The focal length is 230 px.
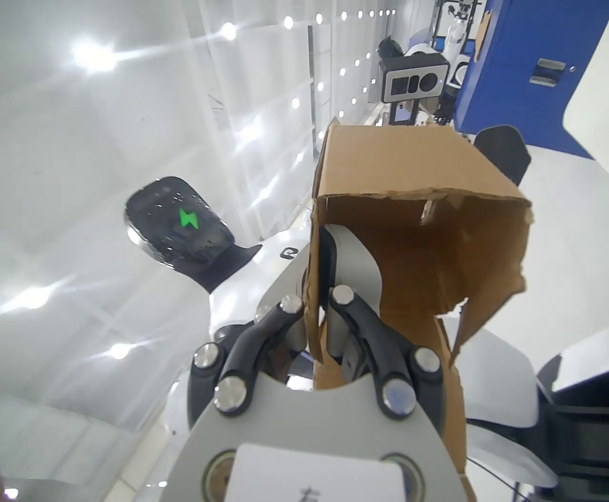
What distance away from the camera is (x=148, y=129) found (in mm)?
3120

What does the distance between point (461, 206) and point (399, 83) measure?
0.552 ft

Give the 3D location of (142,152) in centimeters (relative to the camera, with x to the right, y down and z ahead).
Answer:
(-246.5, -130.7, 314.8)

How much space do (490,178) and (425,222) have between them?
88 mm

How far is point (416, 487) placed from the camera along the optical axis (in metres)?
0.05

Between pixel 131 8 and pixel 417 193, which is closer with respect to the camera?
pixel 417 193

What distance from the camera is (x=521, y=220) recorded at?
8.5 centimetres

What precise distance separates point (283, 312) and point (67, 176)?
13.092 feet

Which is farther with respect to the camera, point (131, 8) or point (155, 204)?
point (131, 8)

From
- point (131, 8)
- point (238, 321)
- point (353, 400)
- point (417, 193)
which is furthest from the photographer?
point (131, 8)

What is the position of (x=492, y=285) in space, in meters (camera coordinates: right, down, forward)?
(0.082, 0.020, 0.104)

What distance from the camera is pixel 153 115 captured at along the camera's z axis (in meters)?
3.12

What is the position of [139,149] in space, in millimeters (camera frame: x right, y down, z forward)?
(-2479, -1337, 3096)

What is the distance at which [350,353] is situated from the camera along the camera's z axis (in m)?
0.08

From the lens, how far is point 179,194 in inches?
19.63

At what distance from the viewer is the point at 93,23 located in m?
2.30

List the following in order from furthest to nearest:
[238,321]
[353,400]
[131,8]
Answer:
[131,8], [238,321], [353,400]

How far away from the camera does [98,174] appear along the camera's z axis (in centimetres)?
280.1

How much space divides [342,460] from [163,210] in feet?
1.78

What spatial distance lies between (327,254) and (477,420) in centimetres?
49.0

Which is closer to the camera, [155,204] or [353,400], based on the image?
[353,400]

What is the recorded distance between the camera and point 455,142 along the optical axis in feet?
0.36

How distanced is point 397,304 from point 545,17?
1.37m
